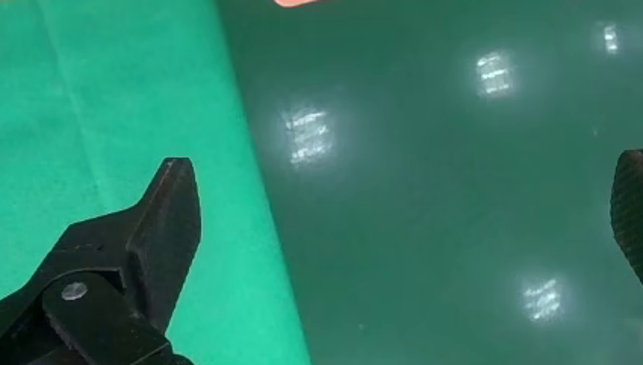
- How far off is the spot at pixel column 554, row 302 from the spot at pixel column 80, row 24? In centimetres, please.
- 51.6 cm
- distance the spot at pixel column 179, row 28 and the spot at pixel column 86, row 103
In centimetres, please.
- 7.5 cm
- How far into the scene is the spot at pixel column 351, row 200, counting from the camera? In centimetres, please.
- 49.7 cm
- Distance of the spot at pixel column 112, row 138 from camera < 23 cm? Yes or no?
- no
- Compute the depth of the spot at pixel column 80, row 24 in camera coordinates. In centimetres, please.
- 37.2 cm
- Please identify which of the spot at pixel column 554, row 302 and the spot at pixel column 415, row 305 is nearest the camera.
- the spot at pixel column 415, row 305
- From this vantage point, how far off is the spot at pixel column 179, row 28? In centimetres, please.
- 40.8 cm
- Depth of the spot at pixel column 86, row 103 from the viewer? In centimetres, please.
- 37.4 cm
